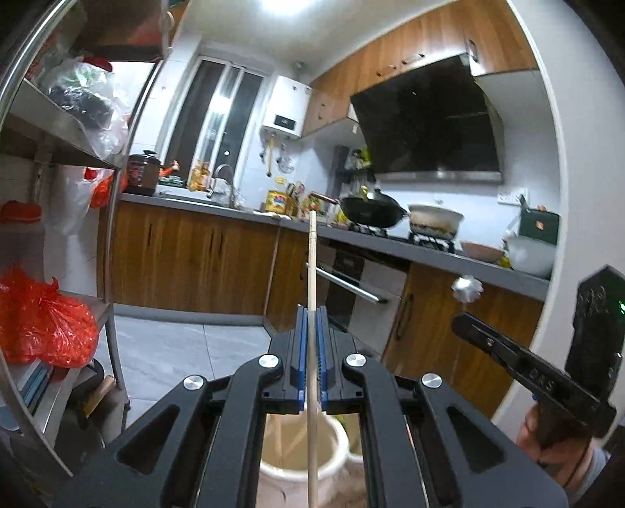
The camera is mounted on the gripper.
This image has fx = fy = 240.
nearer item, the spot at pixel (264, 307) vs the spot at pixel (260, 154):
spot at pixel (264, 307)
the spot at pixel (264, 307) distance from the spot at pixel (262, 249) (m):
0.42
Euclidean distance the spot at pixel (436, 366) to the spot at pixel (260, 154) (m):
2.00
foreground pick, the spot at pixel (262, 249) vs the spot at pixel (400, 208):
spot at pixel (400, 208)
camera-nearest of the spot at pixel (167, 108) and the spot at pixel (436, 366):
spot at pixel (436, 366)
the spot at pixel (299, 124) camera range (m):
1.89
